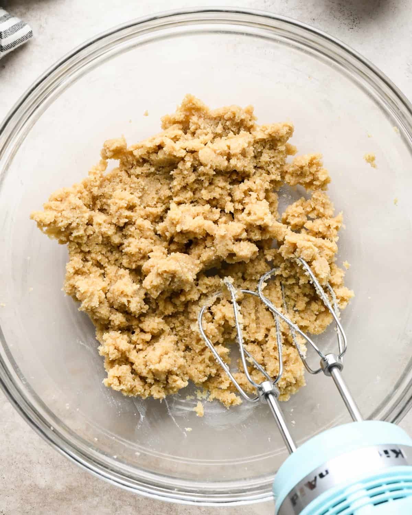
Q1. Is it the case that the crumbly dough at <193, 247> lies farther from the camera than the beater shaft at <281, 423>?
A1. Yes

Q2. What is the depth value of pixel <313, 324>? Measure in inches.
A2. 18.5 in

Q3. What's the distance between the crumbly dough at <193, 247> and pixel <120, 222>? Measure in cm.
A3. 4.8 cm

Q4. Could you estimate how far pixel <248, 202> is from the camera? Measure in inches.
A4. 18.1 in

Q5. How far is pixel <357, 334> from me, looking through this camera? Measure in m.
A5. 0.492 m

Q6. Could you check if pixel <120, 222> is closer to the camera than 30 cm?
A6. No

